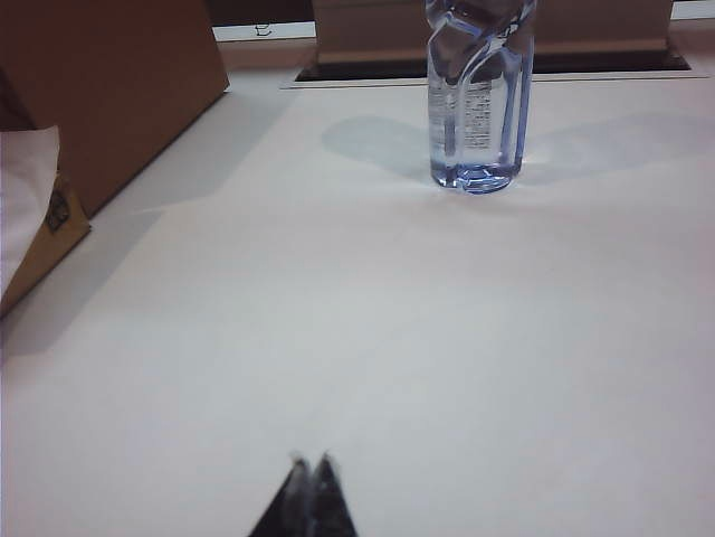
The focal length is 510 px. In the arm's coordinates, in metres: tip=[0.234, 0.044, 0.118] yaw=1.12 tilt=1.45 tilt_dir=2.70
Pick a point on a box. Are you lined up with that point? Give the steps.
Box: pixel (120, 73)
Going straight down, the gripper lands: below the picture
Error right in the picture ≈ -0.183 m
Error up in the picture ≈ 0.334 m
Picture right, in the arm's axes = (cos(yaw), sin(yaw)) = (cos(1.12), sin(1.12)) = (0.436, 0.900)
Picture up, in the arm's axes = (-sin(yaw), cos(yaw)) = (-0.900, 0.436)
Move = error right × picture right + error up × picture up = -0.183 × (0.436, 0.900) + 0.334 × (-0.900, 0.436) = (-0.380, -0.019) m
Goal = tip + move = (0.234, 0.044) + (-0.380, -0.019) = (-0.146, 0.025) m
Distance to move = √((-0.380)² + (-0.019)²) = 0.380 m
Lined up (within 0.02 m)? 0.380 ≥ 0.02, so no
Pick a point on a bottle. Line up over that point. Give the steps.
Bottle: pixel (480, 49)
Going straight down, the gripper lands: below the picture
Error right in the picture ≈ 0.069 m
Error up in the picture ≈ 0.245 m
Picture right, in the arm's axes = (cos(yaw), sin(yaw)) = (cos(1.12), sin(1.12)) = (0.436, 0.900)
Picture up, in the arm's axes = (-sin(yaw), cos(yaw)) = (-0.900, 0.436)
Move = error right × picture right + error up × picture up = 0.069 × (0.436, 0.900) + 0.245 × (-0.900, 0.436) = (-0.190, 0.169) m
Goal = tip + move = (0.234, 0.044) + (-0.190, 0.169) = (0.044, 0.213) m
Distance to move = √((-0.190)² + 0.169²) = 0.254 m
Already lined up (within 0.02 m)? 0.254 ≥ 0.02, so no
